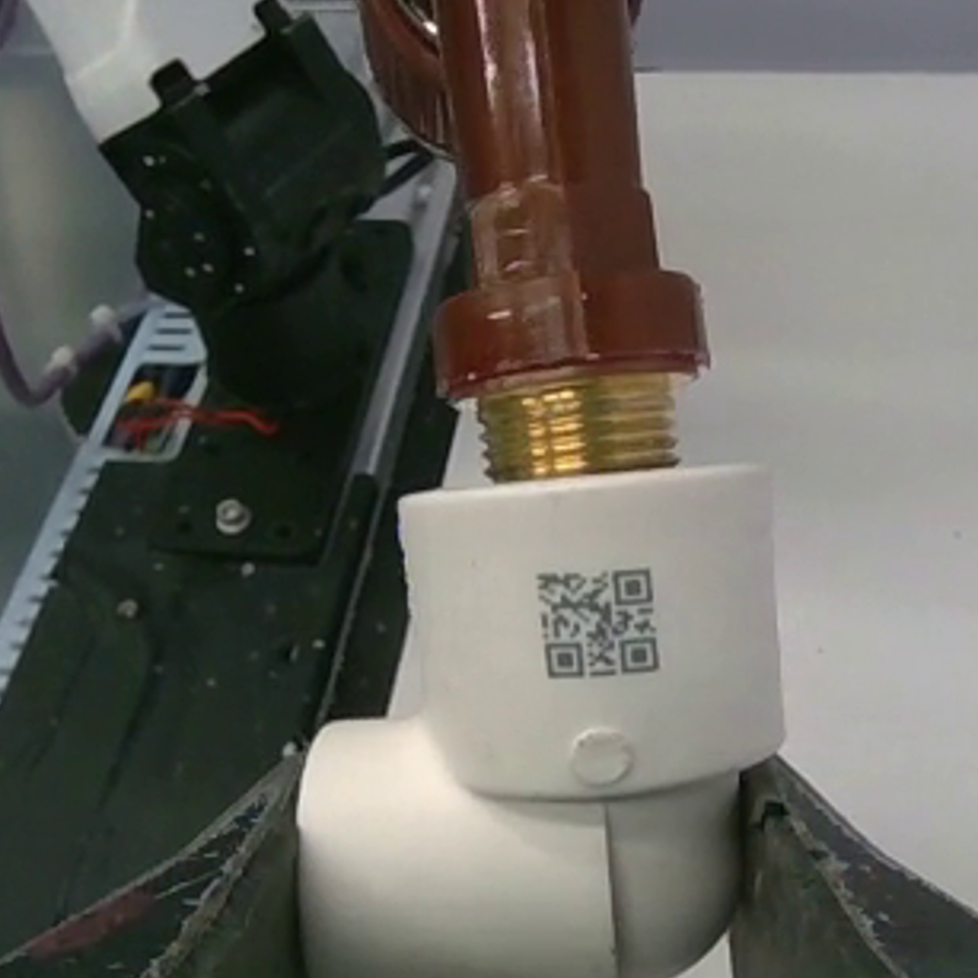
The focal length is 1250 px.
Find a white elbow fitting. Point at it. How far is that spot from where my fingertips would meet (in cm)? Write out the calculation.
Where the fingertips would meet: pixel (542, 782), depth ≈ 14.9 cm
White elbow fitting: pixel (520, 858), depth ≈ 12.6 cm
Forward = object depth - fingertip depth = 12.6 - 14.9 = -2.3 cm
Right of the fingertips ≈ -0.2 cm
Down from the fingertips ≈ 0.5 cm
Straight-line distance = sqrt(forward^2 + right^2 + down^2) = sqrt((-2.3)^2 + (-0.2)^2 + 0.5^2) = 2.4 cm
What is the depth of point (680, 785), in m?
0.12
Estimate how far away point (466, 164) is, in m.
0.13
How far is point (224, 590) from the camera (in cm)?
47.2
